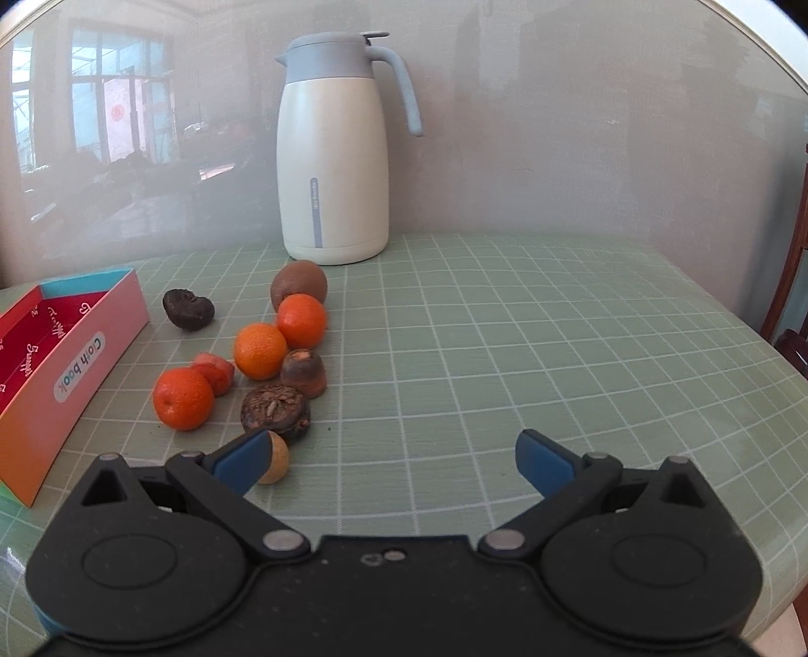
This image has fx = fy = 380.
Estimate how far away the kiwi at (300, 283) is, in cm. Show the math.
Real size ≈ 4.6 cm
Opposite edges: (270, 288), (326, 279)
Apparent size = √((326 - 270)² + (288 - 279)²) = 57 px
Distance from the camera = focal length × real size / apparent size = 380 × 4.6 / 57 = 30.7 cm
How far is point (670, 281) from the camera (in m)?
0.400
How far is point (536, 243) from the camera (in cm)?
46.6
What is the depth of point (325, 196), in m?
0.359
